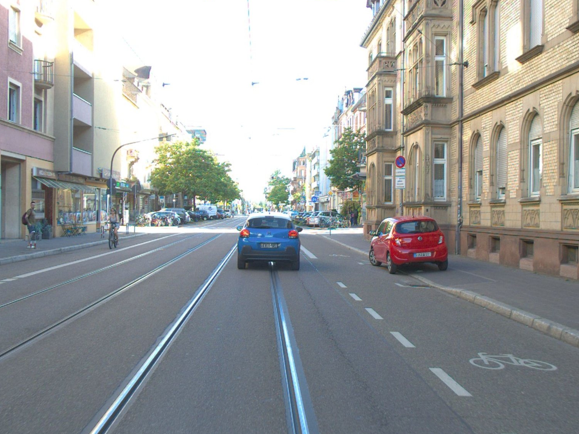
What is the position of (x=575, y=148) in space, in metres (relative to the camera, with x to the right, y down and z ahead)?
(6.71, -1.54, 14.61)

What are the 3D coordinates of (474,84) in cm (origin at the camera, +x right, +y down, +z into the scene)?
(618, -424, 2078)

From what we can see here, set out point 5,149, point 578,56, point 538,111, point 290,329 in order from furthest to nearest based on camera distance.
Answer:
point 5,149
point 538,111
point 578,56
point 290,329

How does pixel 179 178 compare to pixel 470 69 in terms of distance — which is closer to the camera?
pixel 470 69

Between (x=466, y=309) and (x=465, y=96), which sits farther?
(x=465, y=96)

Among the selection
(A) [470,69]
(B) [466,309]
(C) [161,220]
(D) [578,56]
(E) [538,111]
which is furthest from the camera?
(C) [161,220]

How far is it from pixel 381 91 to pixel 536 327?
79.8 feet

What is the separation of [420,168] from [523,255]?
771 centimetres

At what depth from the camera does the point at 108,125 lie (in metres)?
40.4

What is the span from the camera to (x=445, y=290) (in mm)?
13452

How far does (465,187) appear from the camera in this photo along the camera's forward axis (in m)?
21.7

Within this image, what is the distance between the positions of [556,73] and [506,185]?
4.37 meters

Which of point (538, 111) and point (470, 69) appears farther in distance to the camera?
point (470, 69)

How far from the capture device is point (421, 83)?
2379cm

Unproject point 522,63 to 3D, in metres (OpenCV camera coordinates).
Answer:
(6.36, -4.00, 16.97)

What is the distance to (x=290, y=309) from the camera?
9857mm

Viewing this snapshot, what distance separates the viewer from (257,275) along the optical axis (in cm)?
1500

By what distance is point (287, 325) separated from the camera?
8.55m

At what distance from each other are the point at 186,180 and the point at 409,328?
6927 cm

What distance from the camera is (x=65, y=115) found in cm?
3217

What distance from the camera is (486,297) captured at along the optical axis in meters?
11.4

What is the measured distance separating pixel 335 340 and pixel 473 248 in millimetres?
14115

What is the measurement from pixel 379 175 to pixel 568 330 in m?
24.2
